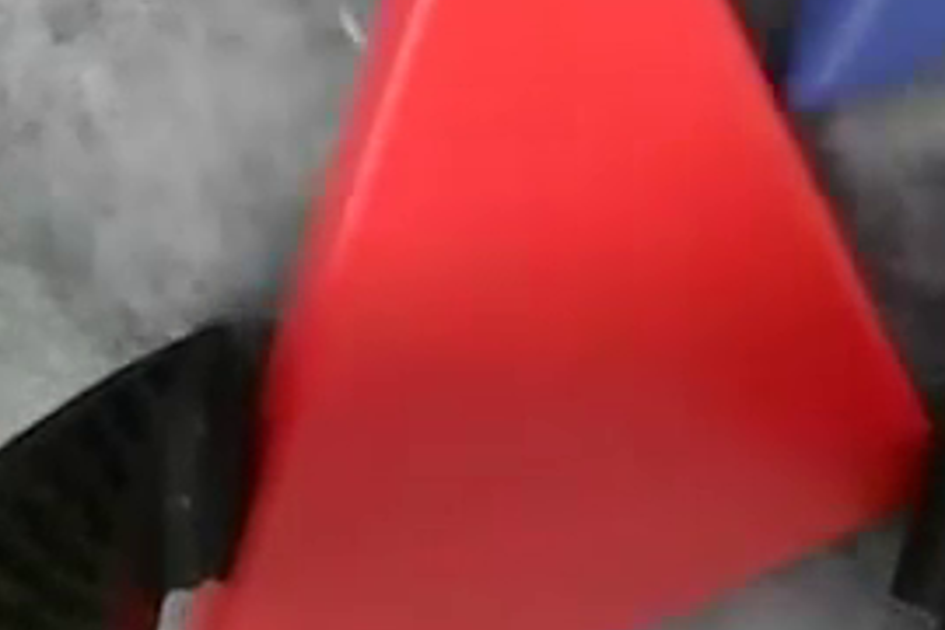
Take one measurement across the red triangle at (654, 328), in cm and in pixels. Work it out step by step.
Actual size ≈ 4.3 cm
Opposite edges: (311, 225), (918, 408)
Size in the image = √((918 - 311)² + (408 - 225)²) = 634 px
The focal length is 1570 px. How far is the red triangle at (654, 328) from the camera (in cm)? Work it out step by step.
Distance from the camera = focal length · actual size / size in the image = 1570 · 4.3 / 634 = 10.6 cm
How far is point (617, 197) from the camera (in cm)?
9.7
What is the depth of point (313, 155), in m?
0.11
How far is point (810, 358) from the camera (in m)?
0.10
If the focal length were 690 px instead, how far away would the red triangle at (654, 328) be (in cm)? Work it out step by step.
Distance from the camera = focal length · actual size / size in the image = 690 · 4.3 / 634 = 4.7 cm
